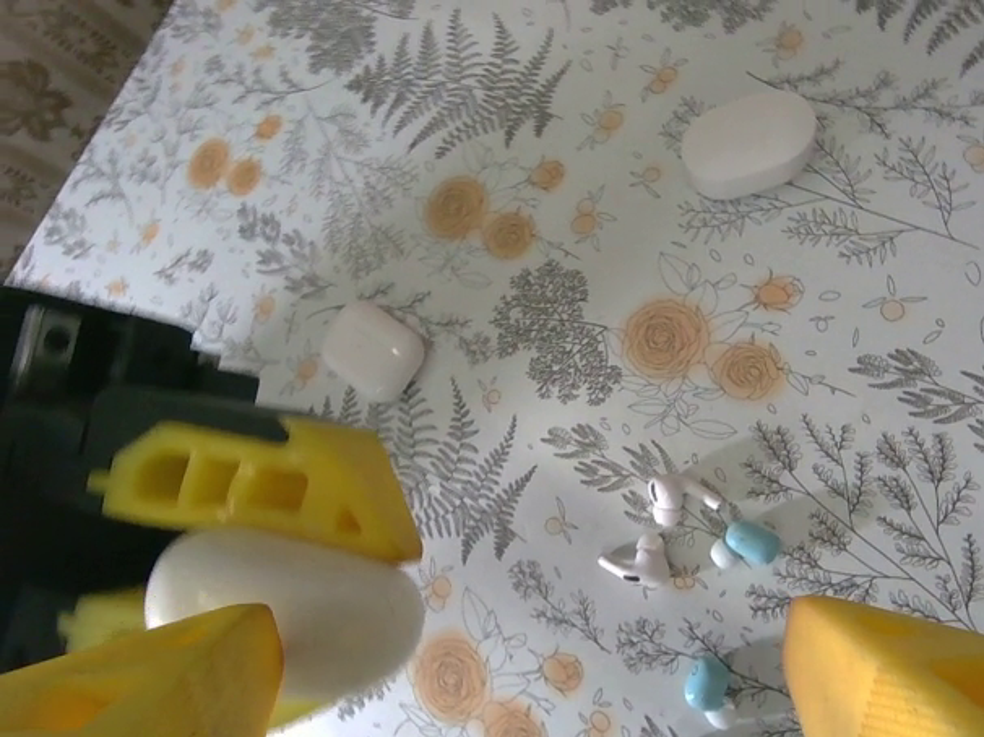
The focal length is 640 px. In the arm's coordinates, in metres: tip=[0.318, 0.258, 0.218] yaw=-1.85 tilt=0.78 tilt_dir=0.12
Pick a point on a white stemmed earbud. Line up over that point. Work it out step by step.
White stemmed earbud: pixel (669, 487)
Spot straight below the gripper: (695, 584)
Gap right in the image ≈ -0.006 m
Gap up in the image ≈ 0.041 m
Image right, in the arm's axes = (cos(yaw), sin(yaw)) = (cos(-1.85), sin(-1.85)) = (-0.276, -0.961)
Image up, in the arm's axes = (-sin(yaw), cos(yaw)) = (0.961, -0.276)
Move = gap right × image right + gap up × image up = -0.006 × (-0.276, -0.961) + 0.041 × (0.961, -0.276) = (0.041, -0.006) m
New position = tip + move = (0.318, 0.258) + (0.041, -0.006) = (0.359, 0.252) m
Length of the move = √(0.041² + (-0.006)²) = 0.041 m
Lined up before moving (within 0.02 m)? 0.041 ≥ 0.02, so no
